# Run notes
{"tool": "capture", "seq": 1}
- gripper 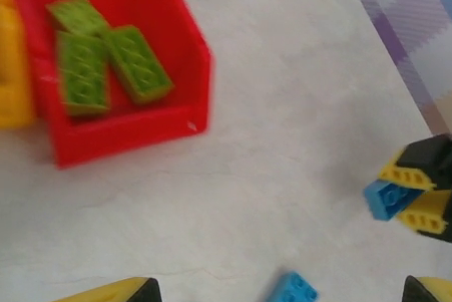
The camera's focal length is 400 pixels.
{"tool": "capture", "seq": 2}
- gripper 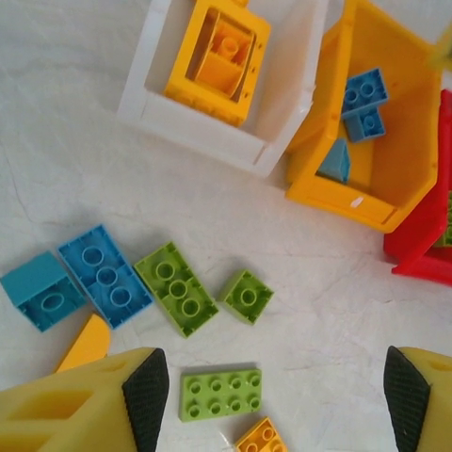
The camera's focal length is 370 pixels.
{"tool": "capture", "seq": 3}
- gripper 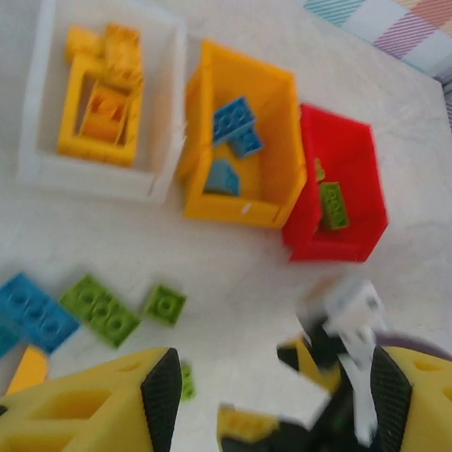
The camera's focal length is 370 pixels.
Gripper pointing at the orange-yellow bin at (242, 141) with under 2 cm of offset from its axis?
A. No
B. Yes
A.
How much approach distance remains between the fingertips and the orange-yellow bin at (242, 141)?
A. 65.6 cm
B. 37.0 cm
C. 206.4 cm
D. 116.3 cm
B.
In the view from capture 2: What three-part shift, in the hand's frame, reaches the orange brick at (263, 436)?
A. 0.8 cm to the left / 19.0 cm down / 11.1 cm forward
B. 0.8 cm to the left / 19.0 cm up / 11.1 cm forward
A.
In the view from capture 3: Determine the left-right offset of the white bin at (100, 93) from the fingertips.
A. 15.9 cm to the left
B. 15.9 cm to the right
A.
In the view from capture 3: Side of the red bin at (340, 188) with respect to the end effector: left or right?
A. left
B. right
B.
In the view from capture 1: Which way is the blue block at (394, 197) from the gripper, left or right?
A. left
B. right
B.
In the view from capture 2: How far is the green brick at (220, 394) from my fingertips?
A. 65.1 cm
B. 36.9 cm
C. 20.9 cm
C.
